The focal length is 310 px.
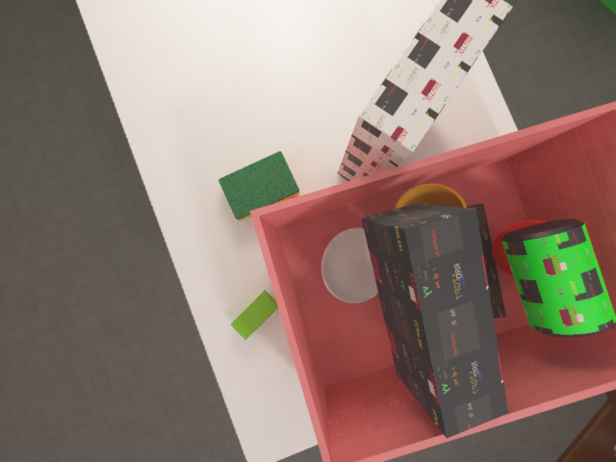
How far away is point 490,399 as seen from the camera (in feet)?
0.857

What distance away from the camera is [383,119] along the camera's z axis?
264mm

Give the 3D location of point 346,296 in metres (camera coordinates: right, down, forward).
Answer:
(0.052, 0.090, 0.421)

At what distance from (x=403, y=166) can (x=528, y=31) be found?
4.547 feet

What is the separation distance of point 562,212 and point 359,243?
0.263 metres

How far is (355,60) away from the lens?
1.578 feet

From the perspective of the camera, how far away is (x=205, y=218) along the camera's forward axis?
1.536ft

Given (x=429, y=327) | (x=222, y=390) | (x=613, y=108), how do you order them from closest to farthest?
(x=429, y=327), (x=613, y=108), (x=222, y=390)

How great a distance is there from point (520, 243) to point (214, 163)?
16.33 inches

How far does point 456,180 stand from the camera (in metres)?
0.467

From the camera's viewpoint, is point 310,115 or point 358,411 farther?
point 310,115

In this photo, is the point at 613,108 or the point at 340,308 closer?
the point at 613,108

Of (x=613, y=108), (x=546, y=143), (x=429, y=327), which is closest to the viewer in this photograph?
(x=429, y=327)

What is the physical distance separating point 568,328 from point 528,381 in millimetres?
69

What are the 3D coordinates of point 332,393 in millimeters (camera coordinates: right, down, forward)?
(34, 225, 425)

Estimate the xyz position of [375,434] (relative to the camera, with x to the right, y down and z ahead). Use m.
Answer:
(0.069, 0.208, 0.313)

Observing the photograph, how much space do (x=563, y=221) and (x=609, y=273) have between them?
0.342ft

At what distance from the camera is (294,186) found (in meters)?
0.445

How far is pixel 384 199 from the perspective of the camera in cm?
46.6

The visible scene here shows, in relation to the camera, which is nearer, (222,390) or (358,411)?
(358,411)

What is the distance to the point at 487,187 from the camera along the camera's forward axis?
466 millimetres

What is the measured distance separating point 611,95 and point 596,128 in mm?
1289

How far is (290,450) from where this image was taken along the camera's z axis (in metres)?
0.449
